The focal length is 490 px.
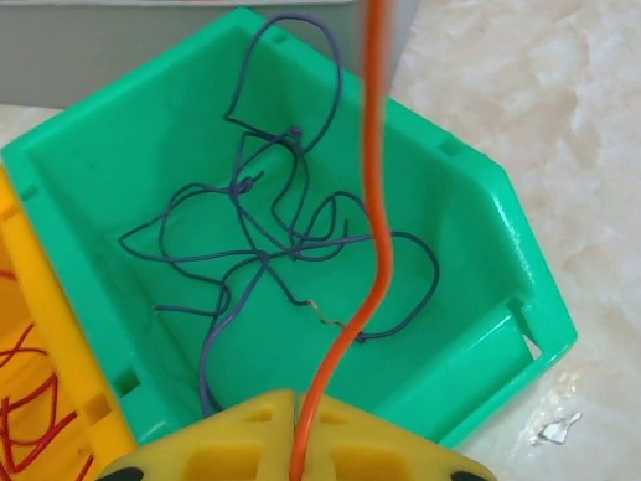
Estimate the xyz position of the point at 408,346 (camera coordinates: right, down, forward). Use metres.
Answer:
(0.034, 0.041, 0.191)

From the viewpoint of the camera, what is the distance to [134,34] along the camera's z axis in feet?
0.804

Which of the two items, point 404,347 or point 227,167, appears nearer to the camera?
point 404,347

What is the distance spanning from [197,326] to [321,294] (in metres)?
0.056

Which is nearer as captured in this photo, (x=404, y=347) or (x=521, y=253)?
(x=521, y=253)

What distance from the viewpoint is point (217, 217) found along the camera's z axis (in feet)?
0.793

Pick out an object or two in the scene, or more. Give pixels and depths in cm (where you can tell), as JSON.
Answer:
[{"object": "thin orange cable", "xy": [373, 124]}, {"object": "green bin", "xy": [468, 166], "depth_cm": 14.3}]

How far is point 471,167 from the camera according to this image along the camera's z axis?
14.3 cm

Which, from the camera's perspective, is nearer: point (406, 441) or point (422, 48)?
point (406, 441)

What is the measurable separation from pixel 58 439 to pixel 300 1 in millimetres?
208

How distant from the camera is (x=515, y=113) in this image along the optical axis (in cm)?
25.5

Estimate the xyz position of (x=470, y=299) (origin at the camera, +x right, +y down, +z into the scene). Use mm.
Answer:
(53, 21, 178)

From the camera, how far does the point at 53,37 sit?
0.873ft

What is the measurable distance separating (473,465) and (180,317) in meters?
0.168

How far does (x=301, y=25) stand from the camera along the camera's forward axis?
211 mm

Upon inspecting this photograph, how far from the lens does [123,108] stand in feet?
0.641

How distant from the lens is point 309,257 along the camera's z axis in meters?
0.218

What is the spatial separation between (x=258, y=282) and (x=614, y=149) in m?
0.176
